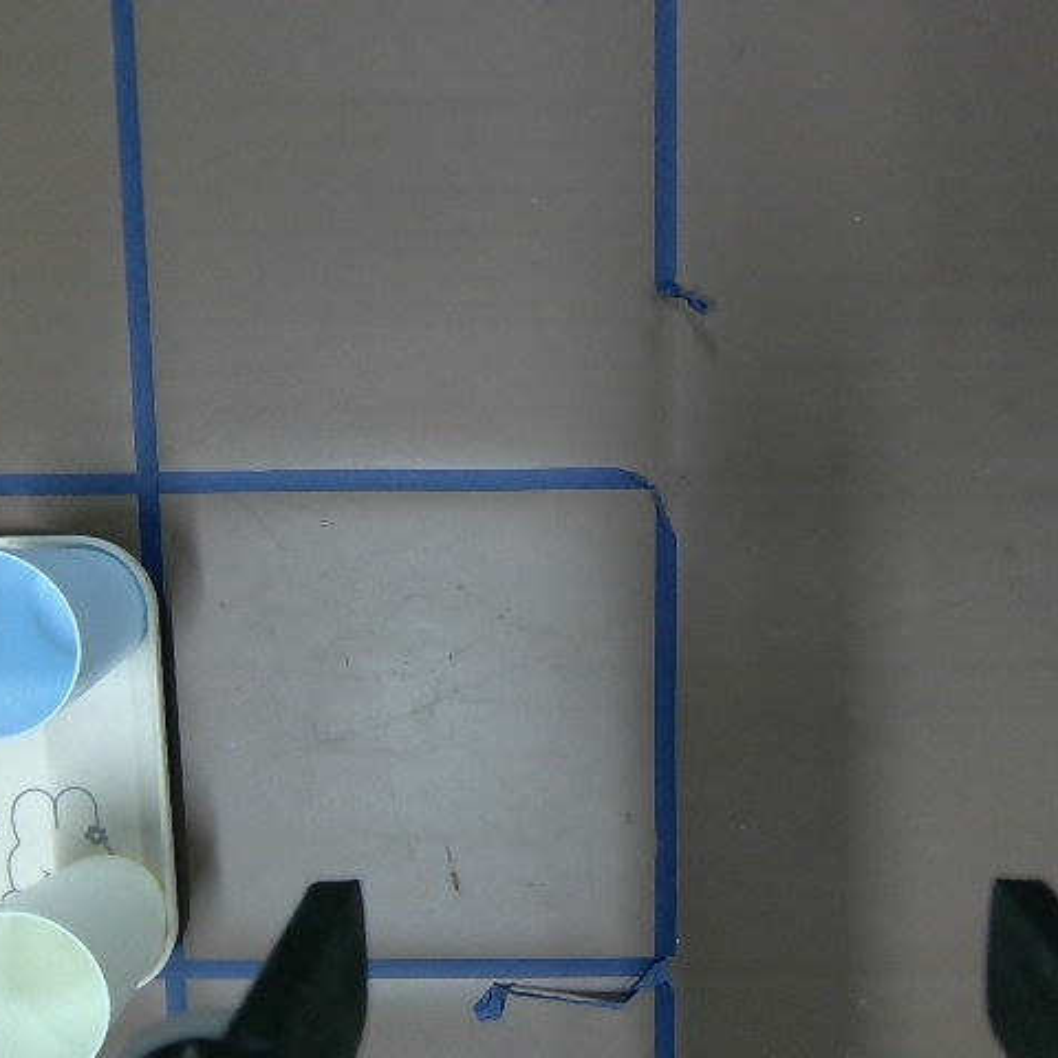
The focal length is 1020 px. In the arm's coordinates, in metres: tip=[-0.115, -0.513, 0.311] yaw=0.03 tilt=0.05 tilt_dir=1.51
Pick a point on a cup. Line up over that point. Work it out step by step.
Cup: at (36, 975)
Spot straight below the gripper: (637, 612)
Gap right in the image ≈ -0.282 m
Gap up in the image ≈ -0.162 m
Image right, in the arm's axes = (cos(yaw), sin(yaw)) = (cos(0.03), sin(0.03)) = (1.000, 0.030)
Image up, in the arm's axes = (-sin(yaw), cos(yaw)) = (-0.030, 1.000)
Move = gap right × image right + gap up × image up = -0.282 × (1.000, 0.030) + (-0.162) × (-0.030, 1.000) = (-0.277, -0.170) m
New position = tip + move = (-0.115, -0.513) + (-0.277, -0.170) = (-0.392, -0.683) m
Length of the move = √((-0.277)² + (-0.170)²) = 0.325 m
Lined up before the move (within 0.02 m)? 0.325 ≥ 0.02, so no
